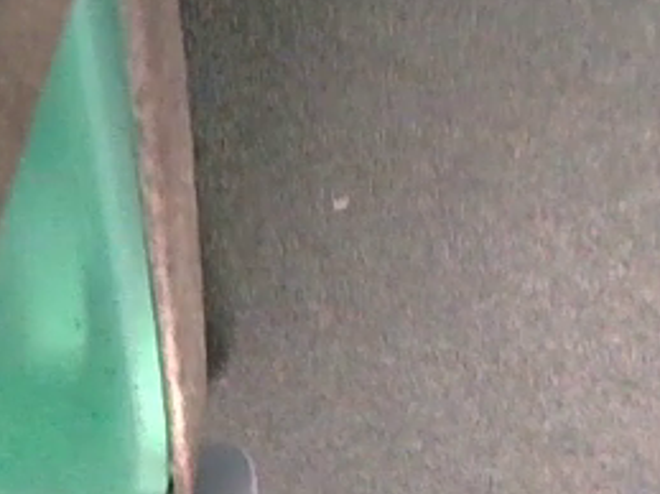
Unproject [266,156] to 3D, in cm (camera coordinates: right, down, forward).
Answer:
(-0.6, -0.8, 9.8)

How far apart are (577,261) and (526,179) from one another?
0.010 m

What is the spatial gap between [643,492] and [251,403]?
1.65 inches

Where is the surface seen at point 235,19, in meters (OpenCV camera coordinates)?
(-0.008, -0.018, 0.090)

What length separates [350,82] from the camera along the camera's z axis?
0.093 meters

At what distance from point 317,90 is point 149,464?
0.124 feet

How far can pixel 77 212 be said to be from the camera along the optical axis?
0.282ft

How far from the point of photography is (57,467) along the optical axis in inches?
4.03

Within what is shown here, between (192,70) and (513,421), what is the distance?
50mm

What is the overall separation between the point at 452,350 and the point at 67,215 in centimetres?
4.2

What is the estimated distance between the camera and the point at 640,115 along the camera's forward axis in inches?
3.68

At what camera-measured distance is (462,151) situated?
96mm

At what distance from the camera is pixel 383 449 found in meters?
0.120

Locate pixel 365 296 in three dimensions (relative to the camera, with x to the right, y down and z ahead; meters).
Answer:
(0.003, 0.005, 0.107)

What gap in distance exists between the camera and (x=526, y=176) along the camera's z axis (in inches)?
3.83

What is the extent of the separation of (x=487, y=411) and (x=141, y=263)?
0.140 feet

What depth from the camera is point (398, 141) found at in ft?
0.315

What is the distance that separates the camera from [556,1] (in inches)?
3.46
